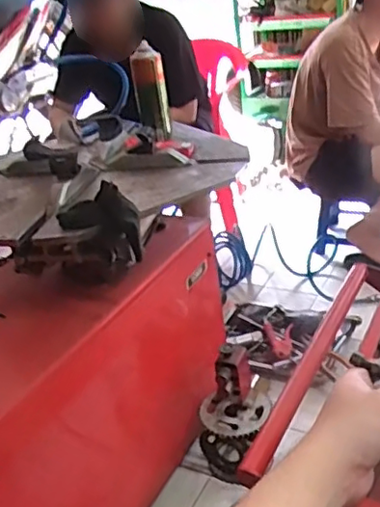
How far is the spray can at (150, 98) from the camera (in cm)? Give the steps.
Endpoints: (143, 43), (158, 141)
True span ~ 21.9 cm
Apparent span = sqrt((158 - 143)**2 + (141 - 43)**2) = 99 px
Focal length ~ 600 px
Depth = focal length * true span / apparent span = 600 * 21.9 / 99 = 132.7 cm
